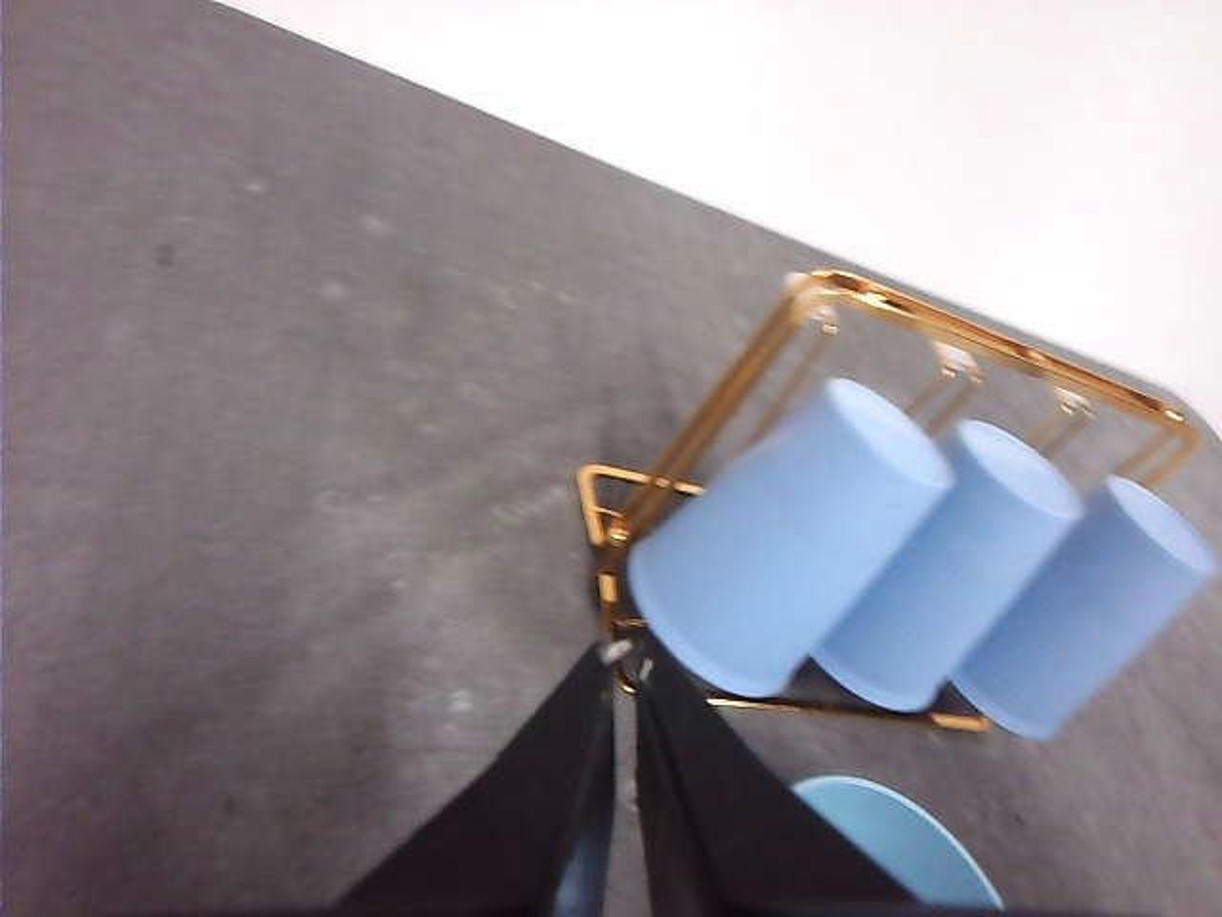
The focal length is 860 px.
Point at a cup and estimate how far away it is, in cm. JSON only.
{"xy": [787, 541], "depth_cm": 30.8}
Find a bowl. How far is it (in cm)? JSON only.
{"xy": [898, 849], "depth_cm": 32.6}
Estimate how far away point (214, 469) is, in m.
0.346
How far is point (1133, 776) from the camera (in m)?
0.498
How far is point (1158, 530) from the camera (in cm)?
36.5
